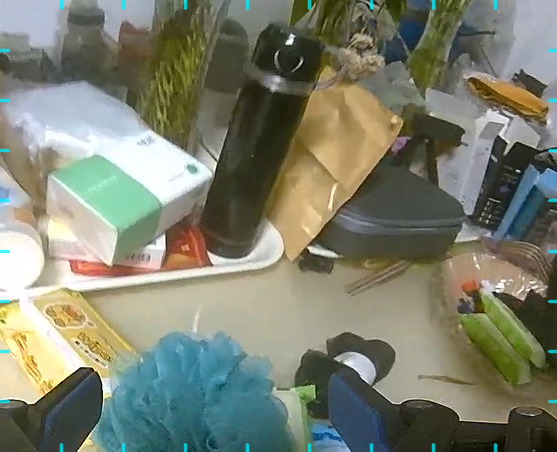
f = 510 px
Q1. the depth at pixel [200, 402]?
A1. That's 25.5 cm.

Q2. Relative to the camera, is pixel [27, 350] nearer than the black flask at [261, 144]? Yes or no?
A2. Yes

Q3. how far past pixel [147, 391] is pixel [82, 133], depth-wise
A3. 22.9 cm farther.

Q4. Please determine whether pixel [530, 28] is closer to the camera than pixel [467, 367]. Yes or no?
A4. No

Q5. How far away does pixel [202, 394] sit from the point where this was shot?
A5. Its depth is about 26.2 cm.

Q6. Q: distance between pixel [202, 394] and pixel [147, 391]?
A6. Best guess: 3.2 cm.

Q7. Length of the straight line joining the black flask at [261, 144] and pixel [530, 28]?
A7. 127.6 cm

